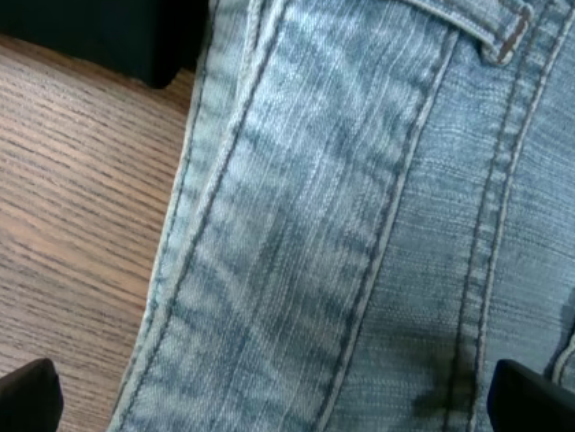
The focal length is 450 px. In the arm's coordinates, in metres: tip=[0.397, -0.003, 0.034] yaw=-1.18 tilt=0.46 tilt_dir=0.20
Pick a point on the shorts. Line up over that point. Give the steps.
Shorts: at (389, 224)
Going straight down, the gripper lands at: (263, 338)
Offset right in the image ≈ 0.039 m
Offset up in the image ≈ 0.034 m
Image right, in the arm's axes = (cos(yaw), sin(yaw)) = (cos(-1.18), sin(-1.18)) = (0.381, -0.925)
Image up, in the arm's axes = (-sin(yaw), cos(yaw)) = (0.925, 0.381)
Move = offset right × image right + offset up × image up = 0.039 × (0.381, -0.925) + 0.034 × (0.925, 0.381) = (0.046, -0.023) m
Goal = tip + move = (0.397, -0.003) + (0.046, -0.023) = (0.443, -0.026) m
Distance to move = √(0.046² + (-0.023)²) = 0.051 m
Lined up to begin with (within 0.02 m)? 0.051 ≥ 0.02, so no
